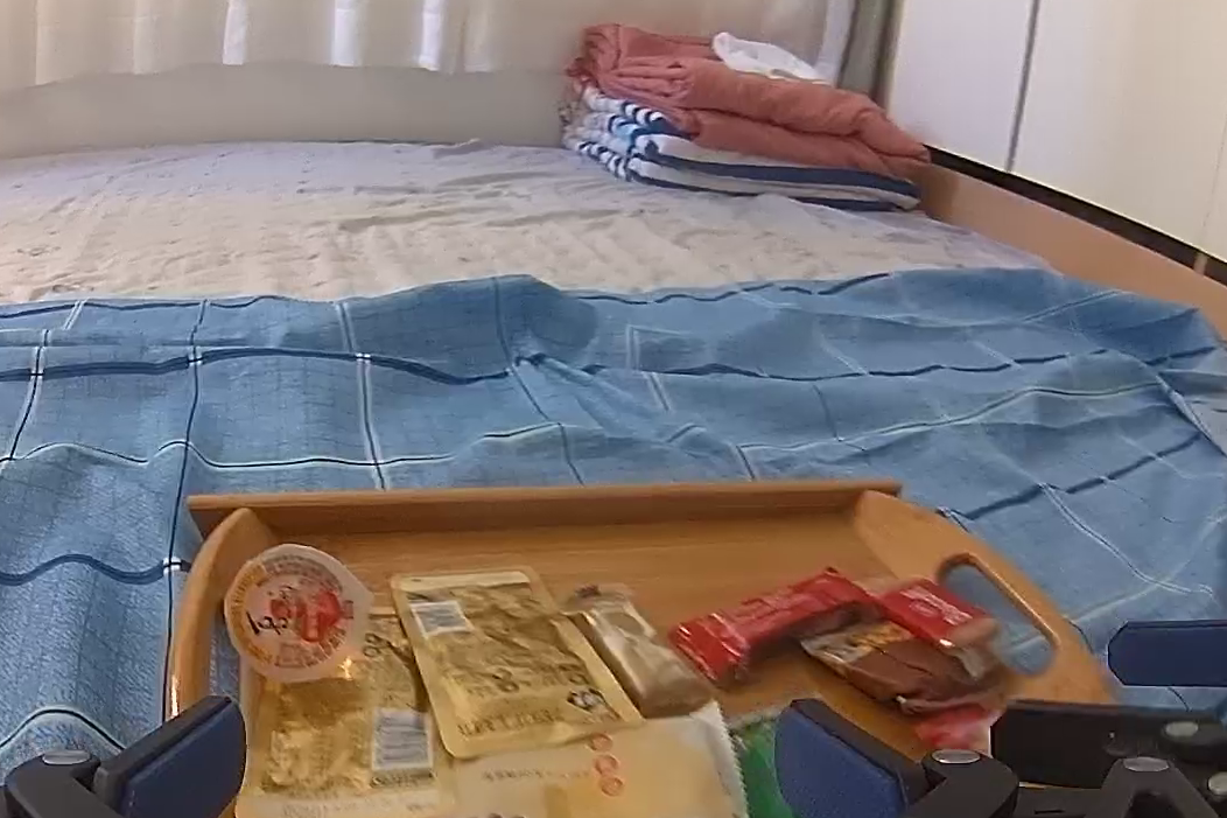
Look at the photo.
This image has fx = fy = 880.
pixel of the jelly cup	(294, 612)
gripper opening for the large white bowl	large white bowl not found
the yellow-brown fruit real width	not in frame
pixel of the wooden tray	(545, 501)
